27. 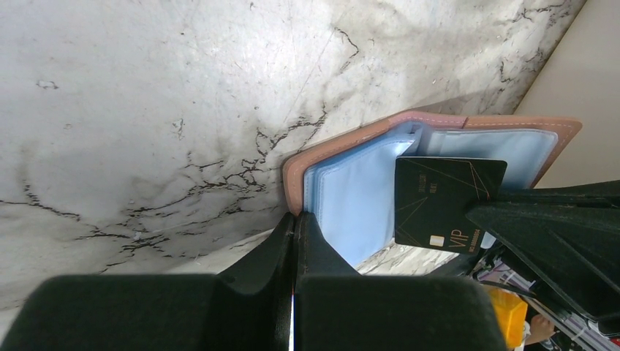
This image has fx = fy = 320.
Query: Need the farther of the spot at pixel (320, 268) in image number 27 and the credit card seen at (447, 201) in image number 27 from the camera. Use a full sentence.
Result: The more distant is the credit card seen at (447, 201) in image number 27.
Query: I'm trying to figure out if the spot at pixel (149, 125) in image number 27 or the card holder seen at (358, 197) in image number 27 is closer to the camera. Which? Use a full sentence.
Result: The spot at pixel (149, 125) in image number 27 is closer to the camera.
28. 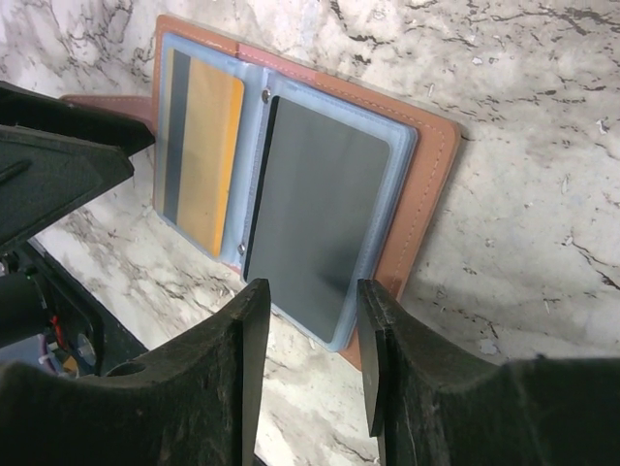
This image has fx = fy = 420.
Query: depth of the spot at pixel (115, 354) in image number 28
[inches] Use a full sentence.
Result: The camera is 14.1 in from the spot at pixel (115, 354) in image number 28.
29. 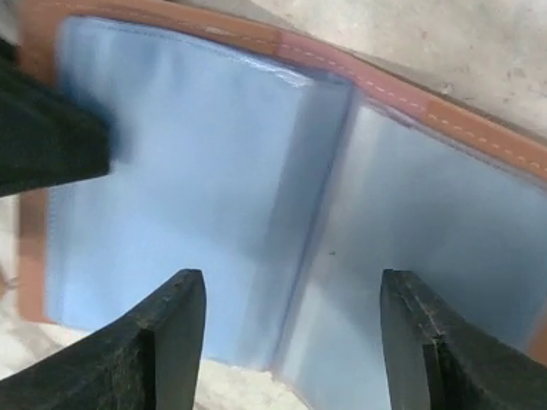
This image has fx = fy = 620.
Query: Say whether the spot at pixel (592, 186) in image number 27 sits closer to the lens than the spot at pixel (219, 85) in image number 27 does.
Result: nope
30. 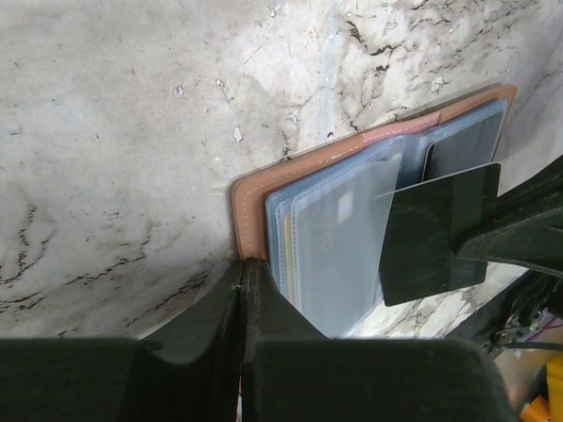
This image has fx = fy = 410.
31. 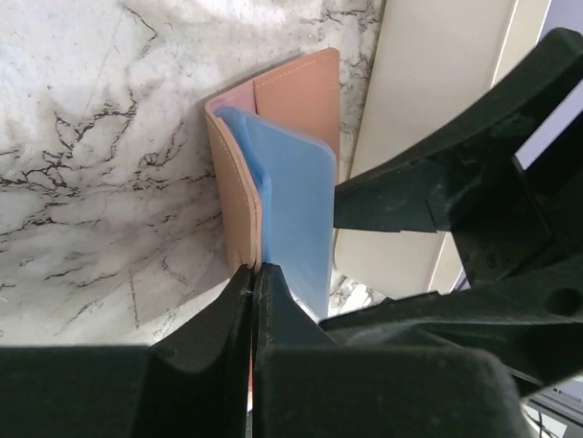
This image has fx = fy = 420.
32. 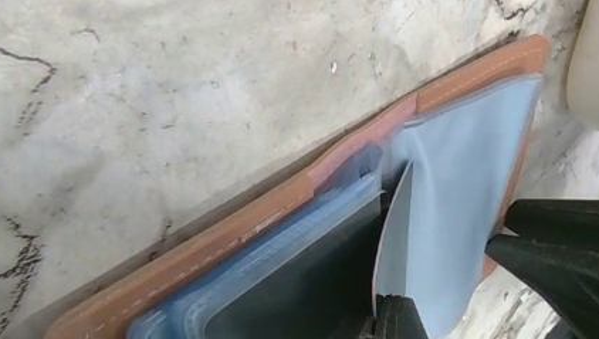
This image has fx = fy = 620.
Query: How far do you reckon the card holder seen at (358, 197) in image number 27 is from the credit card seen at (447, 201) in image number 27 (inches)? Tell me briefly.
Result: Estimated: 2.2 in.
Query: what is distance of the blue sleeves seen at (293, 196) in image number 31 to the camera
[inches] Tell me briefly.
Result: Looks like 6.1 in.
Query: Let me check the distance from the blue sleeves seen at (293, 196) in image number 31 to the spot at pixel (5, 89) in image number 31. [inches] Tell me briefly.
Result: I'd say 3.8 in.
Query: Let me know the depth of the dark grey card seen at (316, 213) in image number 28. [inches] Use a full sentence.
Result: The camera is 6.2 in from the dark grey card seen at (316, 213) in image number 28.
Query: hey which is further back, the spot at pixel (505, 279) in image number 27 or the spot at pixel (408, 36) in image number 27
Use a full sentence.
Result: The spot at pixel (505, 279) in image number 27 is more distant.
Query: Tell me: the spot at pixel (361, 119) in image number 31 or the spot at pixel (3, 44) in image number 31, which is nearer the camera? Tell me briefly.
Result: Should be the spot at pixel (3, 44) in image number 31.
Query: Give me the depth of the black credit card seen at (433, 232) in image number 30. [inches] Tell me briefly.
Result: About 7.5 in from the camera.
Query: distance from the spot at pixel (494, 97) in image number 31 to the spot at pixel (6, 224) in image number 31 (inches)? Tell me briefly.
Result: That's roughly 7.2 in.
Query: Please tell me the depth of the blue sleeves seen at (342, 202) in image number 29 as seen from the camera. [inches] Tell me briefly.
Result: Roughly 6.2 in.
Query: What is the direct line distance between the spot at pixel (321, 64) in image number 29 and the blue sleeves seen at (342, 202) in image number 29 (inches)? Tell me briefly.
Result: roughly 1.4 in
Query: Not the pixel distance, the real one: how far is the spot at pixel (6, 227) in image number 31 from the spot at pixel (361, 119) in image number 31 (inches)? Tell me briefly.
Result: They're about 9.2 in apart.
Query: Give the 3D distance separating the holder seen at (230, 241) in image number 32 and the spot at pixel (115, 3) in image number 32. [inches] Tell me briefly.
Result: Roughly 1.9 in in a straight line.
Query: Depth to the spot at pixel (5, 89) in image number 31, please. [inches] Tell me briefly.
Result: About 4.6 in from the camera.
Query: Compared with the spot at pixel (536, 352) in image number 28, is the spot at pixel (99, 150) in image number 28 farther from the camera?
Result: yep
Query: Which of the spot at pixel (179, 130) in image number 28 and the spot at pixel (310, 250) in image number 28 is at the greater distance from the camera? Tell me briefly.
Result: Looks like the spot at pixel (179, 130) in image number 28.
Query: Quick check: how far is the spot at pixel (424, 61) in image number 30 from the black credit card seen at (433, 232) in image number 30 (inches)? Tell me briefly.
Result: Just about 3.0 in.
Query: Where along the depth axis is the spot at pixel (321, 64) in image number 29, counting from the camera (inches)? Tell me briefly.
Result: 5.9 in or so.
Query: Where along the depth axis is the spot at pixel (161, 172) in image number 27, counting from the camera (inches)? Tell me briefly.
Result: 3.9 in or so.
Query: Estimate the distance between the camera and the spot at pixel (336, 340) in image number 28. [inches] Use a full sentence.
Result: The spot at pixel (336, 340) in image number 28 sits about 6.6 in away.
